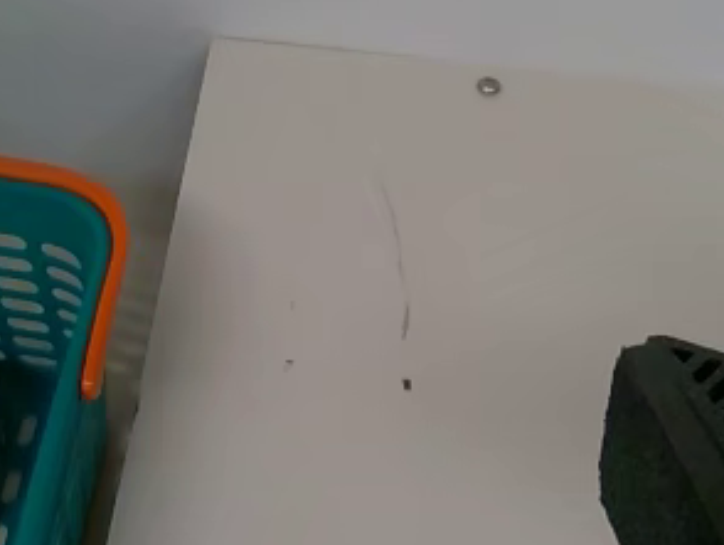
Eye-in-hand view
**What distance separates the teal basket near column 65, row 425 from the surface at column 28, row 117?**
That's roughly 35.0cm.

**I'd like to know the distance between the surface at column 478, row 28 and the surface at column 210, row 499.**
Best guess: 31.8cm.

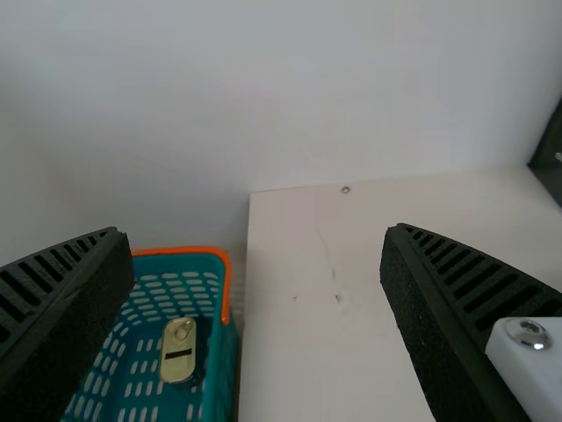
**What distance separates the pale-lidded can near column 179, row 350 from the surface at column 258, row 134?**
That's roughly 36.0cm.

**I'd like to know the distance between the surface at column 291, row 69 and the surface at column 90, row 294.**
Best guess: 44.3cm.

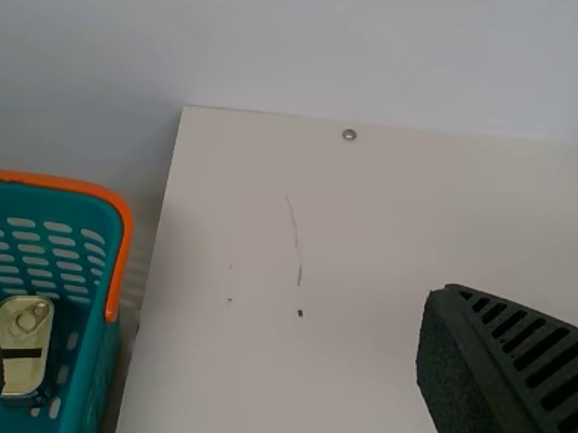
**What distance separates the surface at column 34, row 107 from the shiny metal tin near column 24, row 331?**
That's roughly 24.0cm.

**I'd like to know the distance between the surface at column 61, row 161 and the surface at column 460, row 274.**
Best guess: 46.1cm.

